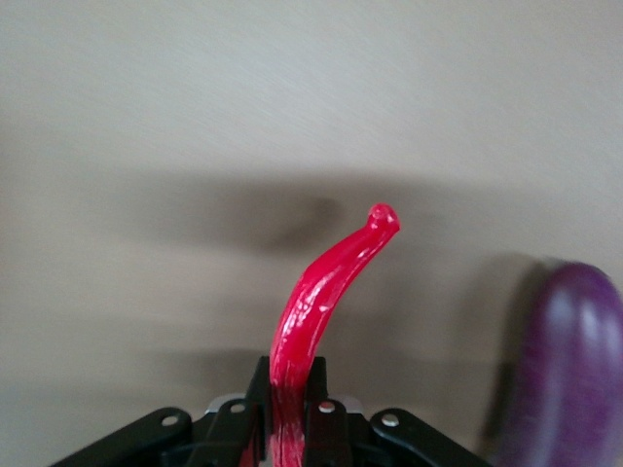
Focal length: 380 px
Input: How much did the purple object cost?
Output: The photo doesn't show its price, so I can't tell.
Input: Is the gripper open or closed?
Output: Mostly closed, around the red object.
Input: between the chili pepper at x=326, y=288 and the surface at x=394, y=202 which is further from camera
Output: the surface at x=394, y=202
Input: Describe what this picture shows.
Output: A black gripper at the bottom edge is at a shiny red chili pepper, with a smooth purple object that looks like an eggplant to the right, against a plain pale surface.
